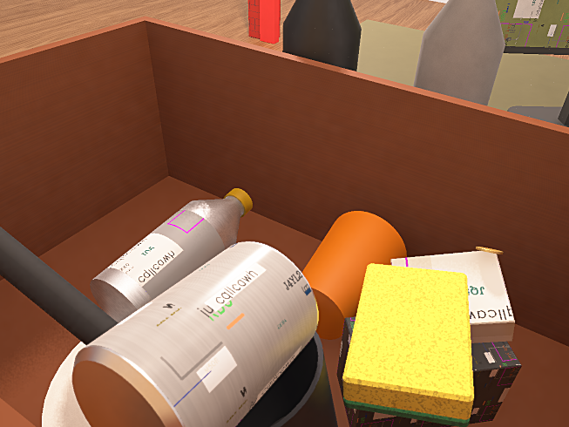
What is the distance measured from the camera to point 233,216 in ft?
1.62

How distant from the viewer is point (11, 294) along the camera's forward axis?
521 millimetres

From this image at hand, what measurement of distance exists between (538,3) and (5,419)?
82.5 centimetres

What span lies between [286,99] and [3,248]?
298mm

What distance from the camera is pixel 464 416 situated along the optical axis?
26.3 cm

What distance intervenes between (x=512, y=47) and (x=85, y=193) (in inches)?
26.49

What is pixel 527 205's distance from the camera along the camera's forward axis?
0.42 metres

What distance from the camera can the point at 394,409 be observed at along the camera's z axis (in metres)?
0.28

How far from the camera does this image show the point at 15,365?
45.2 centimetres

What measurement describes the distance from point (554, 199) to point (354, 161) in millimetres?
194

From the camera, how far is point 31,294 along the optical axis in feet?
1.14

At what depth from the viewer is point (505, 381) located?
1.219 feet

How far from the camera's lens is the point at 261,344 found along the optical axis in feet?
0.76

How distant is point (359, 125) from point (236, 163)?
190 millimetres

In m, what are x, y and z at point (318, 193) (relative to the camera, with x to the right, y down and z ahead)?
(0.040, -0.023, 0.559)

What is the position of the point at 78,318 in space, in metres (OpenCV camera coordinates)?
(-0.144, 0.074, 0.345)

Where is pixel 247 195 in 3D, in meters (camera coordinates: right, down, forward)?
(-0.040, -0.019, 0.524)
